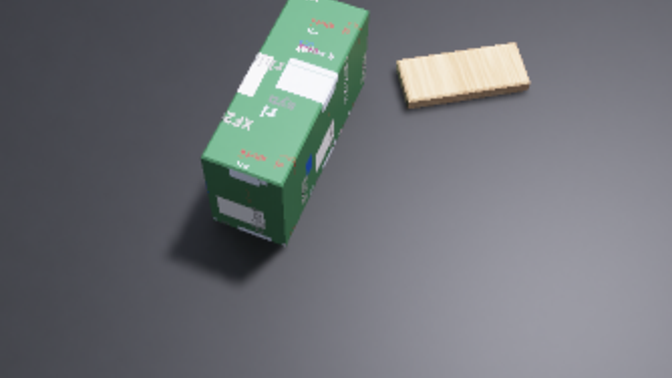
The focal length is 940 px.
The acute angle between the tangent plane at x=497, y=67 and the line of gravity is 90°.
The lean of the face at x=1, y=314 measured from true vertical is 90°.
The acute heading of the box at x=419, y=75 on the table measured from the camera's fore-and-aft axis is 77°.
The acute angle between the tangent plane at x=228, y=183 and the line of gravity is 0°.
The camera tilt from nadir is 30°.
